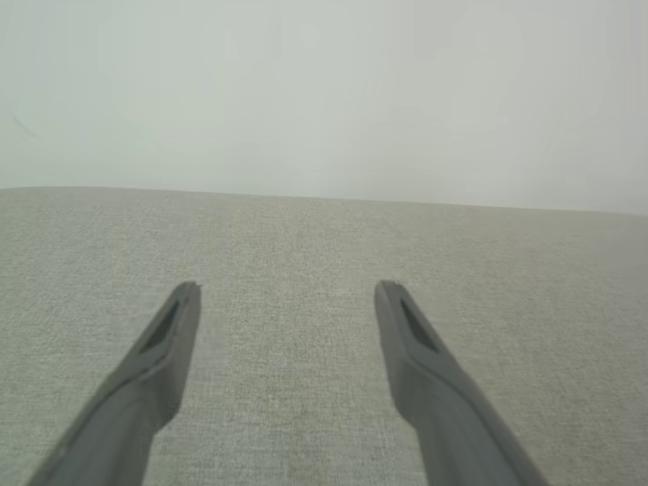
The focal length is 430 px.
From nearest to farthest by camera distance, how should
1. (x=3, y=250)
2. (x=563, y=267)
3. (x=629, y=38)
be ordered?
(x=3, y=250), (x=563, y=267), (x=629, y=38)

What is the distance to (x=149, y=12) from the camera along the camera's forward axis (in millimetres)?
495

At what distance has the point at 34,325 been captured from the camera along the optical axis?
0.749ft

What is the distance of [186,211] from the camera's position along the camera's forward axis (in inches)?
15.10

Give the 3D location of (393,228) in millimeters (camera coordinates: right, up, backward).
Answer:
(59, 11, -381)

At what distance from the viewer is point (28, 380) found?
19.5 cm

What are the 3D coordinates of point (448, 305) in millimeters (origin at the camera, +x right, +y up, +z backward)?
(79, -41, -281)

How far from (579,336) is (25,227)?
41.4 centimetres

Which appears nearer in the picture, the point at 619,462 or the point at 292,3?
the point at 619,462

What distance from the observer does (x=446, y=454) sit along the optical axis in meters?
0.068

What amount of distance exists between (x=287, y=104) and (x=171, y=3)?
17.3 centimetres

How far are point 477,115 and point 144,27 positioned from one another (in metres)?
0.426

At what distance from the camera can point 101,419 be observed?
65 millimetres

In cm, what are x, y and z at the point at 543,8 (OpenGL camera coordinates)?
(25.6, 27.5, -54.5)

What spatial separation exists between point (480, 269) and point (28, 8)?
1.832 feet

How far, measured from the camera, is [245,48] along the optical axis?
525mm

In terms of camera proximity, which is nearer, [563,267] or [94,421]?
[94,421]

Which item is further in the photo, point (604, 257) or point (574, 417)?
point (604, 257)

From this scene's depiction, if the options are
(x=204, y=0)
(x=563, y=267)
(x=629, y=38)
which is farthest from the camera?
(x=629, y=38)

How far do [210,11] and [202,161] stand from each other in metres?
0.175

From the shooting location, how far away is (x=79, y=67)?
1.668 ft

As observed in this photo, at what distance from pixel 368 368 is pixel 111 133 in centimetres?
48.5

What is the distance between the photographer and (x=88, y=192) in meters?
0.424
